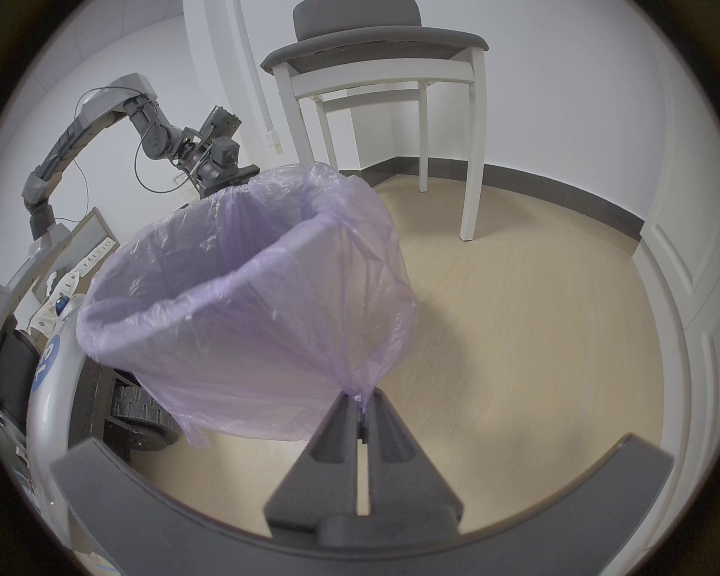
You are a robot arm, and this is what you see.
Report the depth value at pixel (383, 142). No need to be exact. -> 30 inches
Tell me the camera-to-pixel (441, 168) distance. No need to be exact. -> 30 inches
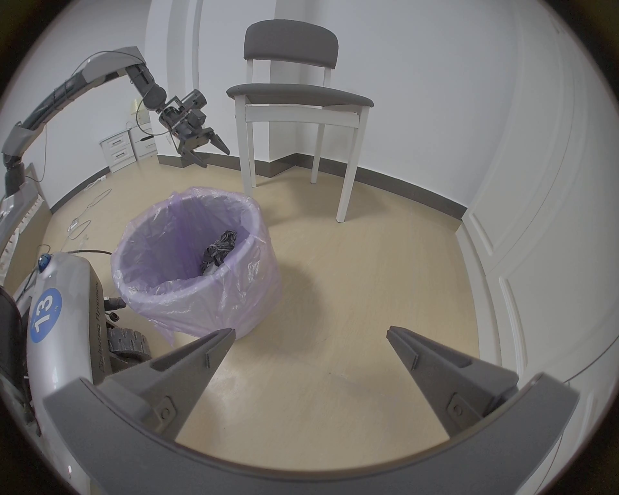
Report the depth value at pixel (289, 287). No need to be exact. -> 17 inches
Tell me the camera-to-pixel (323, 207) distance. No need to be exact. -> 28 inches
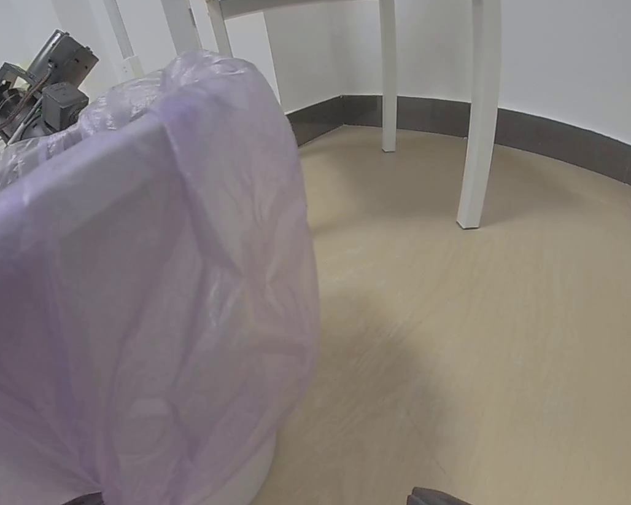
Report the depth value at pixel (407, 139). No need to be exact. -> 34 inches
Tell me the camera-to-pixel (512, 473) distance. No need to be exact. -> 7 inches
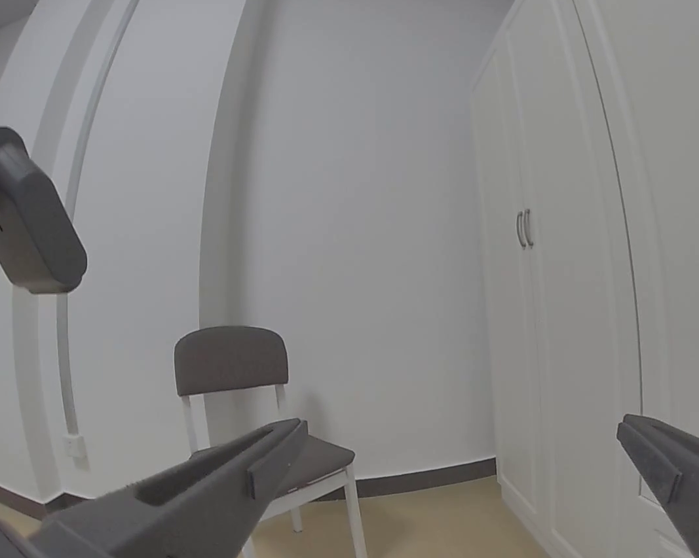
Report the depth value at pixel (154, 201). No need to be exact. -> 48 inches
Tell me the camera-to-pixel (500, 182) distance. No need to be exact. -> 40 inches
